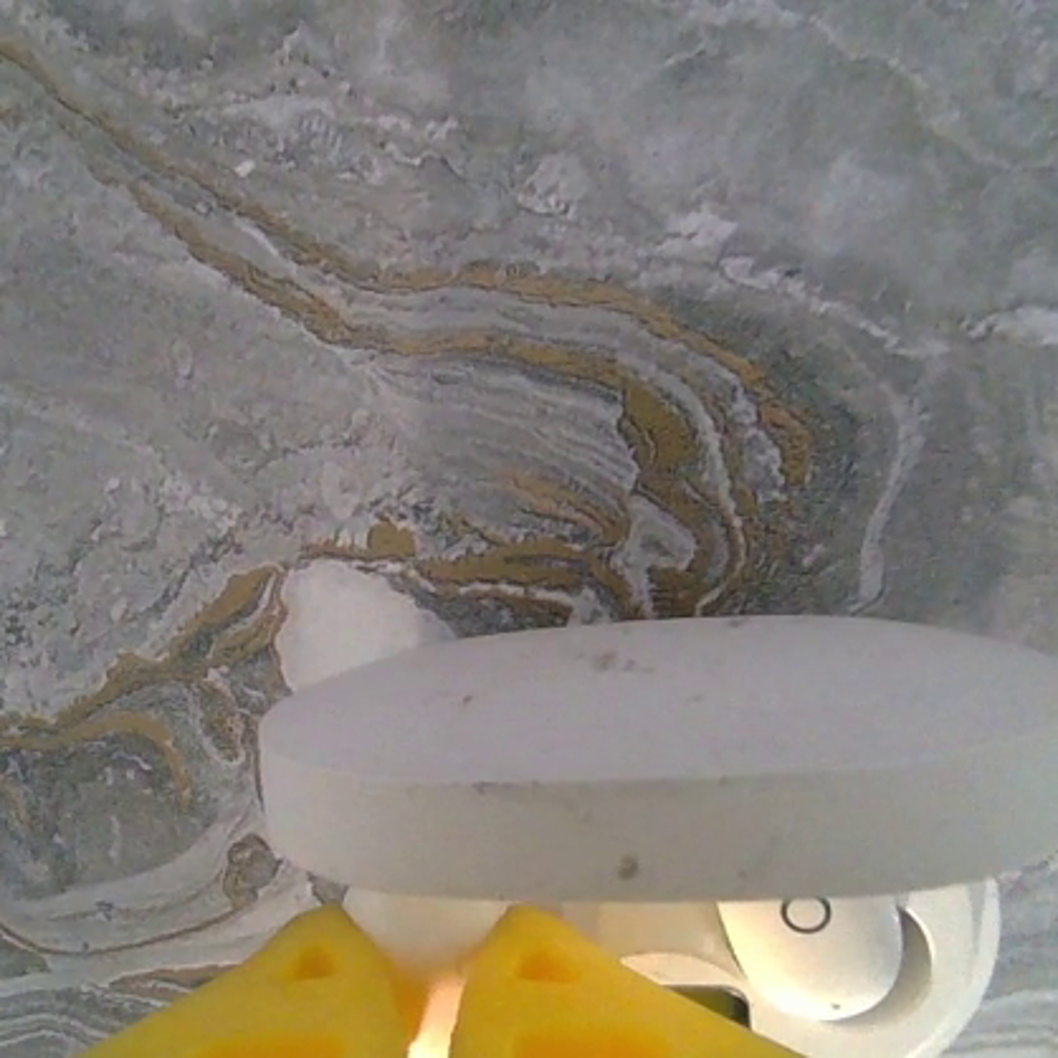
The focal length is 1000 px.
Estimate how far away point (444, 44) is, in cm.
10.2
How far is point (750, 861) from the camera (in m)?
0.060
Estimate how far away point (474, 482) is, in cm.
11.0
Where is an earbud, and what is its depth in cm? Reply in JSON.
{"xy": [818, 960], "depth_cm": 8.8}
